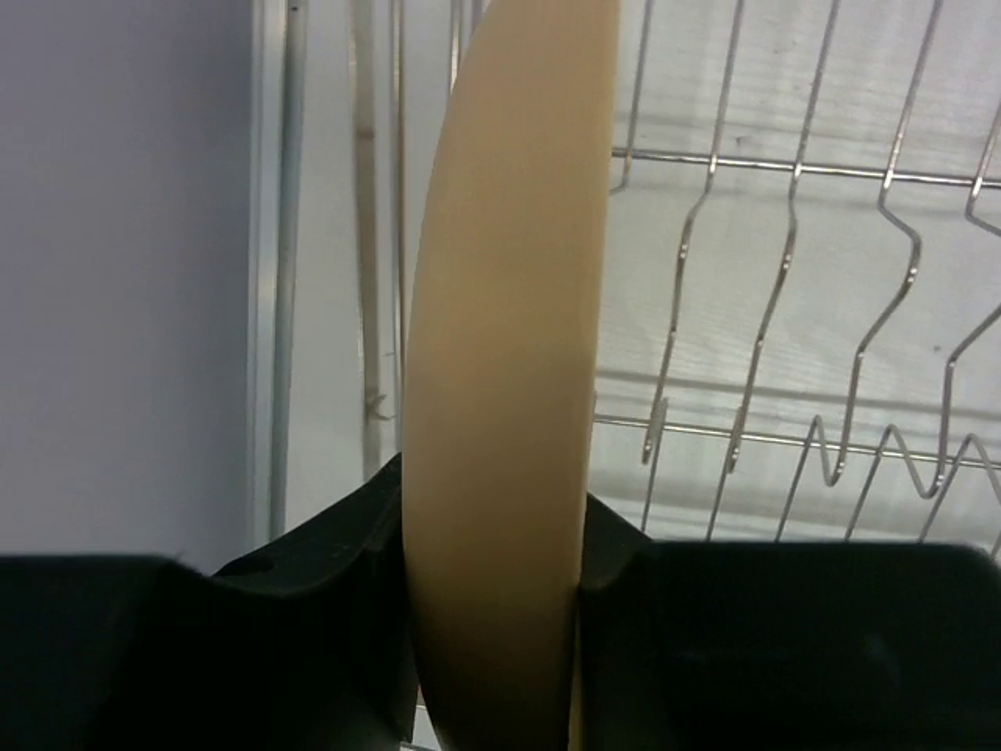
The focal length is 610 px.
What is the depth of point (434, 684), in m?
0.082
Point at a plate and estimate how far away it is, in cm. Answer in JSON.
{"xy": [509, 391], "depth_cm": 6.9}
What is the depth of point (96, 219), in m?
0.220
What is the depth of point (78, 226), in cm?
21.4
